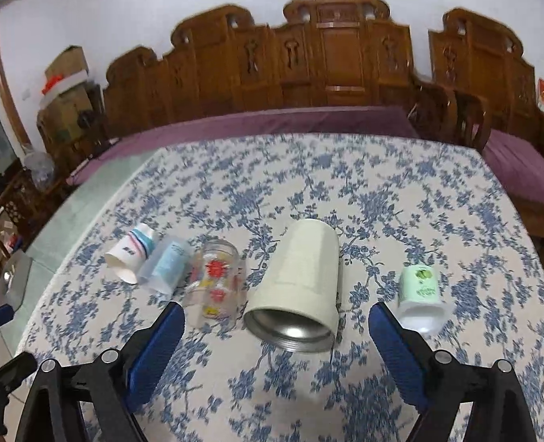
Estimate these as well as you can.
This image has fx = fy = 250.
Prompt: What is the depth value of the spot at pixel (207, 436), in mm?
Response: 176 millimeters

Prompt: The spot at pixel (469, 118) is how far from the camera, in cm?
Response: 57.3 centimeters

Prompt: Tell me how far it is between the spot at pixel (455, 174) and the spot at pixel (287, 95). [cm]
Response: 97.1 centimeters

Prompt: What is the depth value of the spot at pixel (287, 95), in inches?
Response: 45.6 inches

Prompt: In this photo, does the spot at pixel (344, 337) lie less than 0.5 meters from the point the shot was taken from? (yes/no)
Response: yes

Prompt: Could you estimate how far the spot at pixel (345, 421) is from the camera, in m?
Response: 0.172 meters

